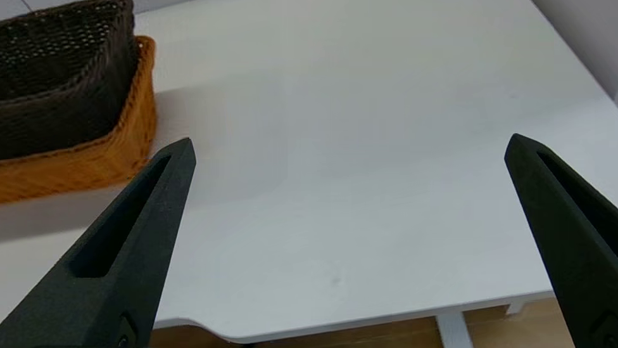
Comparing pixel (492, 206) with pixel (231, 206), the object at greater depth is pixel (231, 206).
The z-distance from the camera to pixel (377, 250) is 35.8 cm.
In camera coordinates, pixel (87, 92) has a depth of 37.8 cm.
